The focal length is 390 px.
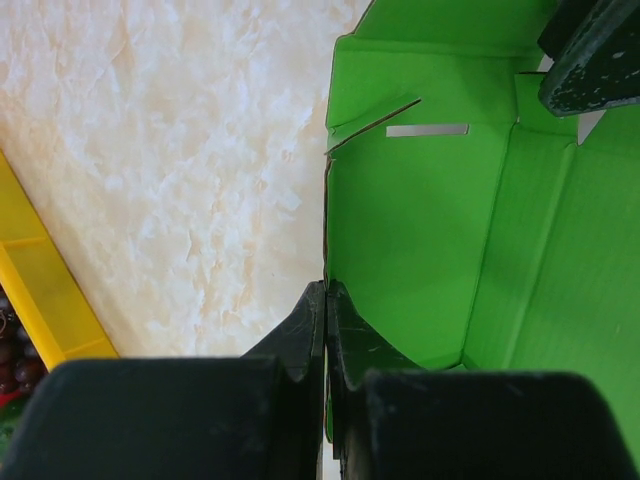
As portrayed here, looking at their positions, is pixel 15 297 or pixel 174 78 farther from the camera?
pixel 15 297

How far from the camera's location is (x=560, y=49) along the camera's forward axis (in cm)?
11.2

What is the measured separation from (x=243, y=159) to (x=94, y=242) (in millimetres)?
200

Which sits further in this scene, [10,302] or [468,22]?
[10,302]

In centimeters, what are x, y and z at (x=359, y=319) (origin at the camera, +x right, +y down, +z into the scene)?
(0.9, 2.1, 10.3)

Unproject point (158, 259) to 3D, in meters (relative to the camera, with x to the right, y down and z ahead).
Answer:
(-0.145, 0.016, 0.339)

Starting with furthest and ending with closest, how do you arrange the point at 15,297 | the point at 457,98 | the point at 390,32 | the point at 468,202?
1. the point at 15,297
2. the point at 468,202
3. the point at 457,98
4. the point at 390,32

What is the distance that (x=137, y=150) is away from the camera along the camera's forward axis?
1.090ft

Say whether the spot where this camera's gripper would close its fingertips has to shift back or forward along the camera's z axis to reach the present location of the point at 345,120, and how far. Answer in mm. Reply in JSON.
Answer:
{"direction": "back", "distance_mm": 24}

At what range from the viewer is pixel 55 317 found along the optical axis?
0.353m

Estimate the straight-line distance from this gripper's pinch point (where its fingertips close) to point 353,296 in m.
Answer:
0.013

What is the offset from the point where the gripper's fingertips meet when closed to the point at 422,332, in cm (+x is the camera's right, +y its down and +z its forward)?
(4.4, 2.3, 3.1)

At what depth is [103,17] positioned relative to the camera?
331 mm

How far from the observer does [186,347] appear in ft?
1.106

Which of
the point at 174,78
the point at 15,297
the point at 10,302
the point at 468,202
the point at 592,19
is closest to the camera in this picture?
the point at 592,19

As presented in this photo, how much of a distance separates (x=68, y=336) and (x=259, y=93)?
27.8 cm

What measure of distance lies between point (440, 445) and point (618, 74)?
0.343ft

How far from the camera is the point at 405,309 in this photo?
170 mm

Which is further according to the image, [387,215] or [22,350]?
[22,350]

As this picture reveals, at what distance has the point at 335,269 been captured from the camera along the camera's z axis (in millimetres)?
146

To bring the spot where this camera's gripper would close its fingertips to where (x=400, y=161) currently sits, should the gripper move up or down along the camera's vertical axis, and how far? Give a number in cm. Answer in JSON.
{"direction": "up", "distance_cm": 4.8}

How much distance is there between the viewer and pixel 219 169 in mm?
295

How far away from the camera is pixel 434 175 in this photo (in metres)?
0.149

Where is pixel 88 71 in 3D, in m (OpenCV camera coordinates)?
(-0.213, -0.152, 0.348)

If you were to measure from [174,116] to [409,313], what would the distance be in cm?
24.5

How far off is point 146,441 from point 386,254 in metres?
0.131

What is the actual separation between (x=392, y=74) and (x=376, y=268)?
0.071 meters
